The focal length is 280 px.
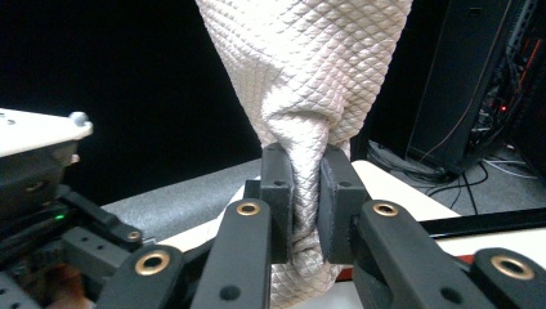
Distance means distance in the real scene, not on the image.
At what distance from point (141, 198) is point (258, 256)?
165.5 cm

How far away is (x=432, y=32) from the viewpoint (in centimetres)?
131.0

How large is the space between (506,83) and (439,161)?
620mm

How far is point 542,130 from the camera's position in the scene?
1.430 m

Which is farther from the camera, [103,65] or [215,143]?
[215,143]

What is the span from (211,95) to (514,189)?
5.411 ft

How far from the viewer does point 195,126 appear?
4.057 ft

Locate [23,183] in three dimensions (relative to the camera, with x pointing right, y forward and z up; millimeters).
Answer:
(-114, 127, -13)

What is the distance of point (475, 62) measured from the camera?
1291mm

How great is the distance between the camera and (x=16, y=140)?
0.125 m

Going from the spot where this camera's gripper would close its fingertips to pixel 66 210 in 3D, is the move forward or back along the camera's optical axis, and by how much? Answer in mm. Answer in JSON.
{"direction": "forward", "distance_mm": 43}

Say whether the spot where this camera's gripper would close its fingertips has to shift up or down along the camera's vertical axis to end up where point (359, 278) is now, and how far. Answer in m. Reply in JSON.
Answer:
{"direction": "down", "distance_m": 0.025}

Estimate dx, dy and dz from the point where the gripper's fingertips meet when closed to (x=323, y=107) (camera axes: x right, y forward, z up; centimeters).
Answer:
(0.7, -2.7, 2.3)

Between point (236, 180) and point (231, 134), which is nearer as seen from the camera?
point (231, 134)

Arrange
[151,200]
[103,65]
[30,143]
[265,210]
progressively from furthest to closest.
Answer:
[151,200], [103,65], [30,143], [265,210]

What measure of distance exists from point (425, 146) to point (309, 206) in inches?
67.43

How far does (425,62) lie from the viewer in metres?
1.374

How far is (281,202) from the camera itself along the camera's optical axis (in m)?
0.079

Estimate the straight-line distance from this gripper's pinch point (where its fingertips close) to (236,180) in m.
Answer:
1.570

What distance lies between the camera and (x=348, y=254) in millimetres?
82

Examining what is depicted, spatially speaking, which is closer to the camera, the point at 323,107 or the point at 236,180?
the point at 323,107

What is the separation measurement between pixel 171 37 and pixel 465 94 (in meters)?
1.374

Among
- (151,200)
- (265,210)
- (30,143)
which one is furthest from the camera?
(151,200)

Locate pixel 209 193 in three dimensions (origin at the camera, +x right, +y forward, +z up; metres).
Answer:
(-0.350, 1.560, -0.215)

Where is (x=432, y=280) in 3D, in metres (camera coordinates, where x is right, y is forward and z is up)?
(0.029, 0.050, -0.022)

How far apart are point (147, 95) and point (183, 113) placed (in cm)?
15.9

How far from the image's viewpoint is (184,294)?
5.9 centimetres
